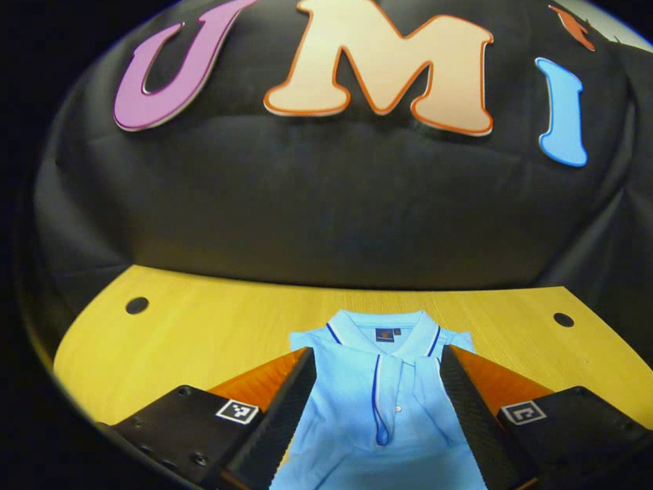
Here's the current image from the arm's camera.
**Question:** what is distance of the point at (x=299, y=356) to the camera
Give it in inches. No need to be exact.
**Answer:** 5 inches

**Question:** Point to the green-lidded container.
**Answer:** not visible

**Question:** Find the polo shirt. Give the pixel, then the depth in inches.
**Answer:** (x=382, y=410), 8 inches

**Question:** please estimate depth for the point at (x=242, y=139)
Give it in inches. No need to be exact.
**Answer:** 13 inches

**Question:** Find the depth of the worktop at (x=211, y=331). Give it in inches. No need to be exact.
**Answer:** 13 inches

